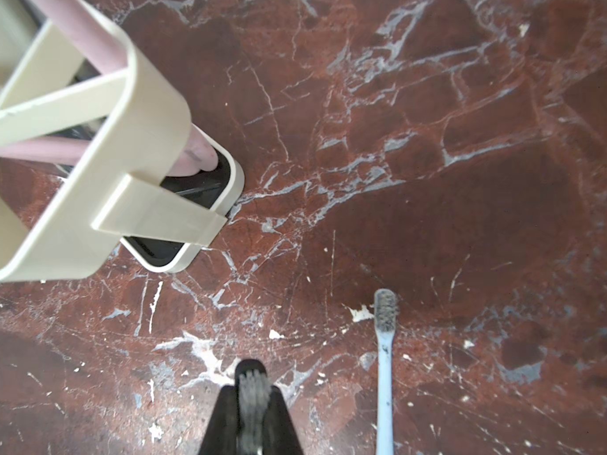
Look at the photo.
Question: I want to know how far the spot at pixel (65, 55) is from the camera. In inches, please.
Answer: 3.2 inches

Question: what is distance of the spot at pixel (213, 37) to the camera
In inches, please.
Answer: 7.7 inches

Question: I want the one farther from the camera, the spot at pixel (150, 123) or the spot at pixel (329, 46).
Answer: The spot at pixel (329, 46)

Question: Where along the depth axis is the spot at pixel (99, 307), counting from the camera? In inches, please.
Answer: 7.1 inches

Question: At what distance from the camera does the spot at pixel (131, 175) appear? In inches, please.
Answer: 3.4 inches

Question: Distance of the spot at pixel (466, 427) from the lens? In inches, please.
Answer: 6.6 inches

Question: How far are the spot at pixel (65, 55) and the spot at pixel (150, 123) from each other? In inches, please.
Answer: 1.4 inches

